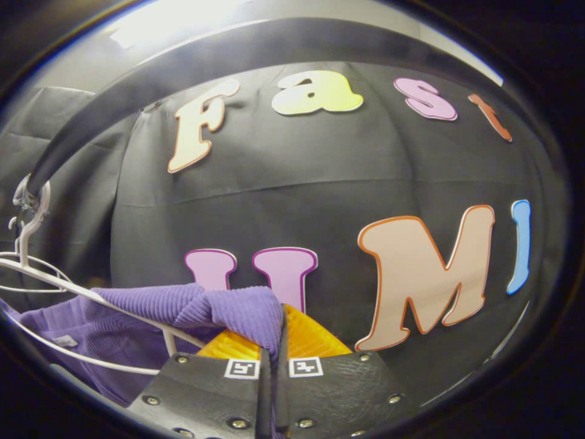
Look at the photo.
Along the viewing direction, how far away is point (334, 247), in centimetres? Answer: 35.2
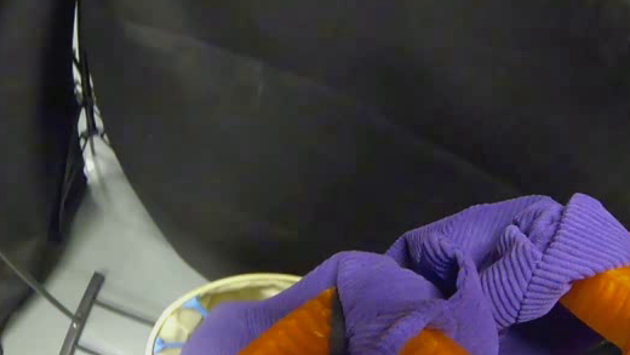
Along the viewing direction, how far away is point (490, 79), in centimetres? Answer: 40.6
